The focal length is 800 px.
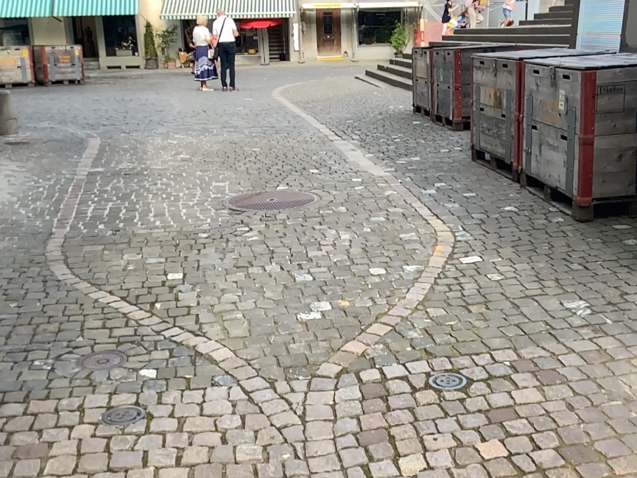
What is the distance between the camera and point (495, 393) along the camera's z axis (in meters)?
2.89

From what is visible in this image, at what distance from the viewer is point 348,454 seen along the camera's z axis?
2595 mm

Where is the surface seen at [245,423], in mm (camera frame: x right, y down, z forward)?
(-252, 641, 2804)

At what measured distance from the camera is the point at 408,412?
282 cm

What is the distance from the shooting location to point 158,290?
13.4 feet

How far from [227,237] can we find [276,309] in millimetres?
1221

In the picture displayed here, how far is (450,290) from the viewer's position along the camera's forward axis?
3971 millimetres

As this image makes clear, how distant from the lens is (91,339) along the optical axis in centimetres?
351

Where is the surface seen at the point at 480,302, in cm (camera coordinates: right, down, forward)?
(77, 30, 378)

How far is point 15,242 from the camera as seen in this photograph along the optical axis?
4.97 metres

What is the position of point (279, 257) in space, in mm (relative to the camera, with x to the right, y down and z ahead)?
(-218, 102, 4583)

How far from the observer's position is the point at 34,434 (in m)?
2.73

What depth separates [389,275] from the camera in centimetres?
424
